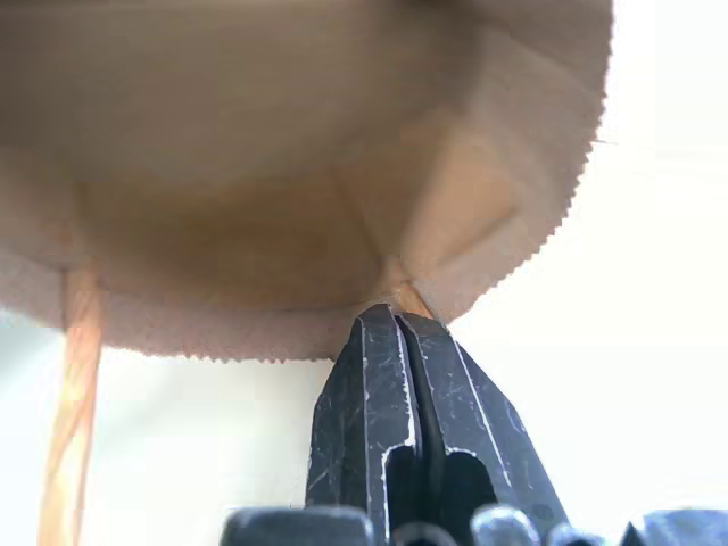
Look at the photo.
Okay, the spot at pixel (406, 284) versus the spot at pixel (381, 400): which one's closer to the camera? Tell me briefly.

That's the spot at pixel (381, 400).

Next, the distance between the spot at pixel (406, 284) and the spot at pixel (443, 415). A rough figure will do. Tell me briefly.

Close to 2 in.

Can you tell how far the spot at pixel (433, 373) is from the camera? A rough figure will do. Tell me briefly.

3 in or so.

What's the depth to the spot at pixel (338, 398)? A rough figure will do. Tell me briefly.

Roughly 3 in.

